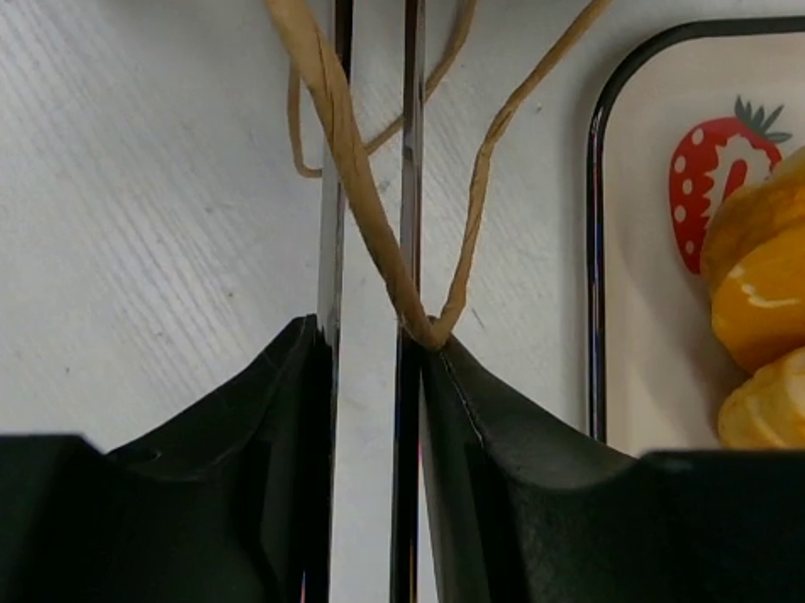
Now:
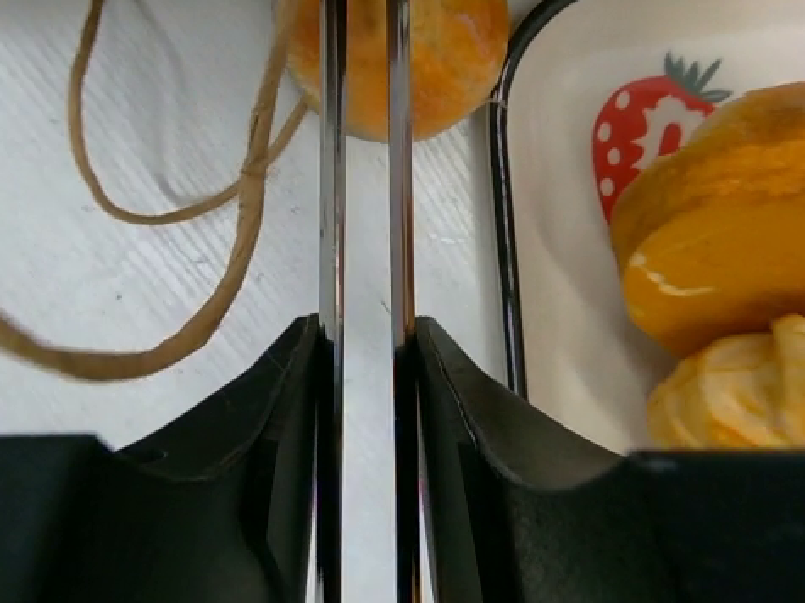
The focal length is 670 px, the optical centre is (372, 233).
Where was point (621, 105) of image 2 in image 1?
[696, 141]
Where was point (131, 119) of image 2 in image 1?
[260, 127]
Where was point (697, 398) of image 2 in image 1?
[782, 399]
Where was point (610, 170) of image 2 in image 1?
[684, 198]
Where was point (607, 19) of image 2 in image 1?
[690, 64]
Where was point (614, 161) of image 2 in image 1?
[687, 191]
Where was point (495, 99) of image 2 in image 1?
[593, 127]
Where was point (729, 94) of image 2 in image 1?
[790, 136]
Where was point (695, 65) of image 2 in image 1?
[761, 109]
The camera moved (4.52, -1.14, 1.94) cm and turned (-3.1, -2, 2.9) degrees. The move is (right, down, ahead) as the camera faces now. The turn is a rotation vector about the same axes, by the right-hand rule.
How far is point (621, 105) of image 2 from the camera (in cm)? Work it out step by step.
Same point in image 1: (696, 141)
Lens distortion: small
Corrected for the turn = (696, 141) rotated by (3.1, 2, -2.9) degrees = (723, 84)
Parallax in x = 723 - 621 = 102 px
Pixels from centre = 723 - 372 = 351 px
Depth = (focal length * move right - pixels from centre * move ahead) / parallax = (670 * 4.52 - 351 * 1.94) / 102 = (3028.4 - 680.94) / 102 = 2347.46 / 102 = 23.0 cm
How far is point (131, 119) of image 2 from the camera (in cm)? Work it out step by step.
Same point in image 1: (260, 127)
Lens distortion: small
Corrected for the turn = (260, 127) rotated by (3.1, 2, -2.9) degrees = (277, 95)
Parallax in x = 277 - 131 = 146 px
Pixels from centre = 277 - 372 = -95 px
Depth = (focal length * move right - pixels from centre * move ahead) / parallax = (670 * 4.52 - (-95) * 1.94) / 146 = (3028.4 - (-184.3)) / 146 = 3212.7 / 146 = 22.0 cm
